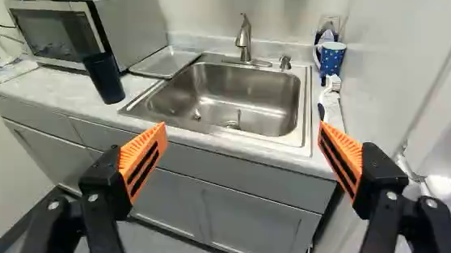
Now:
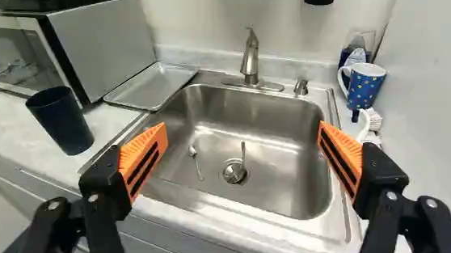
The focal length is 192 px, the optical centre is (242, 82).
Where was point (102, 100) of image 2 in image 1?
[127, 70]
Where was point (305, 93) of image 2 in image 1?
[289, 68]
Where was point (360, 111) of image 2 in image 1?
[327, 76]
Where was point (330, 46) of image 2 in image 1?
[307, 29]
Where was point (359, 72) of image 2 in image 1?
[326, 47]
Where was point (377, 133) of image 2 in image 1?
[338, 92]
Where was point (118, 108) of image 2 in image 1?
[140, 77]
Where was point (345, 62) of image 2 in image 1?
[318, 42]
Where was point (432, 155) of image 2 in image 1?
[359, 90]
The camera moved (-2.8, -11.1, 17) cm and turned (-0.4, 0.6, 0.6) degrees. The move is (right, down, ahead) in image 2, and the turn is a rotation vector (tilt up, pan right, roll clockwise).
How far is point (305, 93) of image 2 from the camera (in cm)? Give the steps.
Same point in image 1: (289, 68)
Lens distortion: small
With the camera's turn undone = (289, 68) rotated by (0.4, -0.6, -0.6) degrees = (287, 66)
Disparity in y = 66 − 93 = -27 px
Pixels from centre = 66 − 82 = -16 px
Depth = (focal length × move down − pixels from centre × move ahead) ÷ disparity = (192 × (-11.1) − (-16) × 17) ÷ (-27) = (-2131.2 − (-272)) ÷ (-27) = -1859.2 ÷ (-27) = 68.9 cm
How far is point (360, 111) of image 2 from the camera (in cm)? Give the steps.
Same point in image 1: (327, 76)
Lens distortion: small
With the camera's turn undone = (327, 76) rotated by (0.4, -0.6, -0.6) degrees = (325, 74)
Disparity in y = 74 − 111 = -37 px
Pixels from centre = 74 − 82 = -8 px
Depth = (focal length × move down − pixels from centre × move ahead) ÷ disparity = (192 × (-11.1) − (-8) × 17) ÷ (-37) = (-2131.2 − (-136)) ÷ (-37) = -1995.2 ÷ (-37) = 53.9 cm
